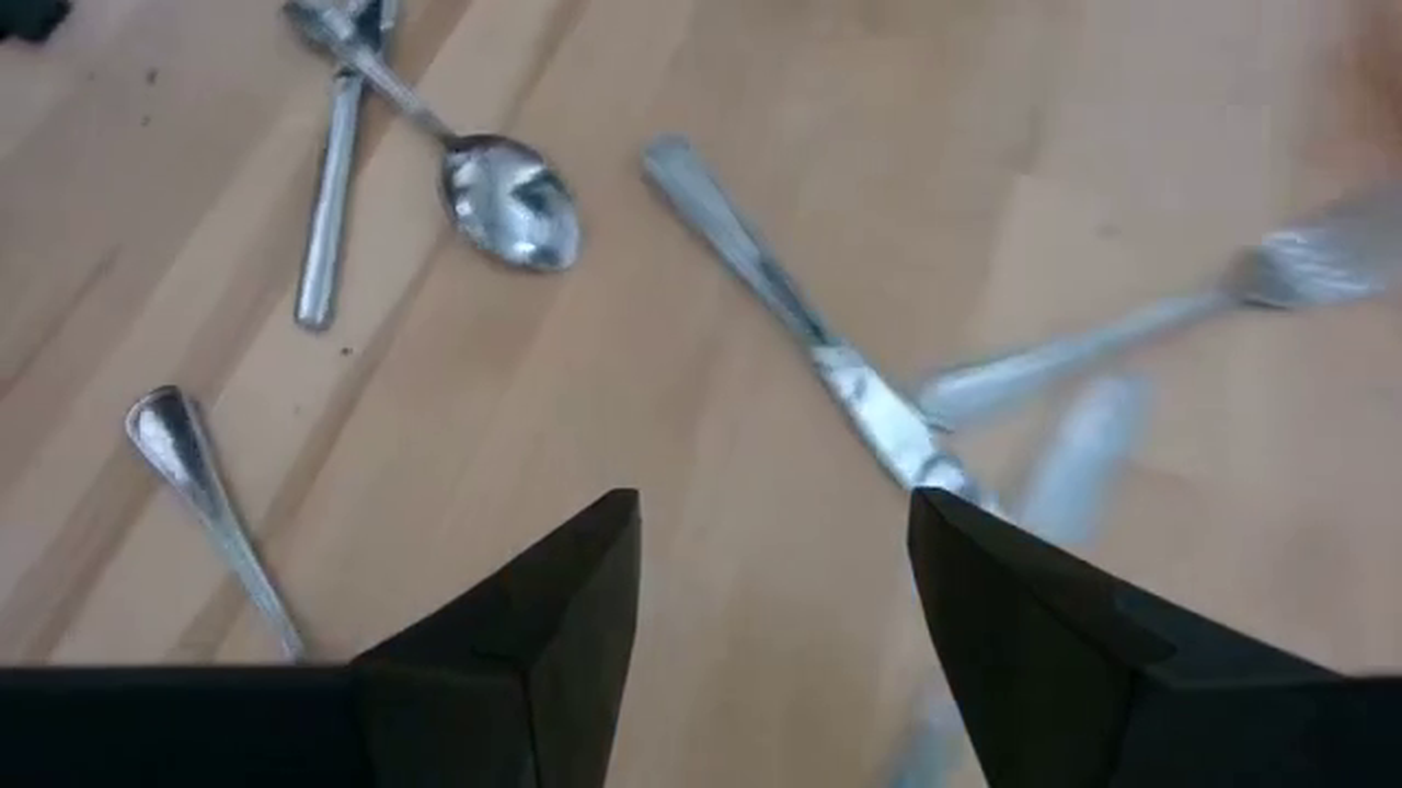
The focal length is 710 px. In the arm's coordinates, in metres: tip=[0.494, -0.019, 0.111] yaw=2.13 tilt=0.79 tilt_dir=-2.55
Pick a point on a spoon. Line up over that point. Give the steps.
Spoon: pixel (509, 204)
Going straight down, the gripper lands at: (752, 615)
Offset right in the image ≈ -0.086 m
Offset up in the image ≈ 0.142 m
Image right, in the arm's axes = (cos(yaw), sin(yaw)) = (cos(2.13), sin(2.13)) = (-0.531, 0.848)
Image up, in the arm's axes = (-sin(yaw), cos(yaw)) = (-0.848, -0.531)
Move = offset right × image right + offset up × image up = -0.086 × (-0.531, 0.848) + 0.142 × (-0.848, -0.531) = (-0.075, -0.148) m
Target = tip + move = (0.494, -0.019) + (-0.075, -0.148) = (0.419, -0.167) m
Length of the move = √((-0.075)² + (-0.148)²) = 0.166 m
Already lined up (within 0.02 m)? 0.166 ≥ 0.02, so no
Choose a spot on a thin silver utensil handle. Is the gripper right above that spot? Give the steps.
Thin silver utensil handle: pixel (975, 390)
Going straight down, the gripper lands at: (752, 615)
Offset right in the image ≈ 0.075 m
Offset up in the image ≈ 0.070 m
Image right, in the arm's axes = (cos(yaw), sin(yaw)) = (cos(2.13), sin(2.13)) = (-0.531, 0.848)
Image up, in the arm's axes = (-sin(yaw), cos(yaw)) = (-0.848, -0.531)
Move = offset right × image right + offset up × image up = 0.075 × (-0.531, 0.848) + 0.070 × (-0.848, -0.531) = (-0.099, 0.026) m
Target = tip + move = (0.494, -0.019) + (-0.099, 0.026) = (0.395, 0.007) m
Length of the move = √((-0.099)² + 0.026²) = 0.102 m
Lined up (within 0.02 m)? 0.102 ≥ 0.02, so no
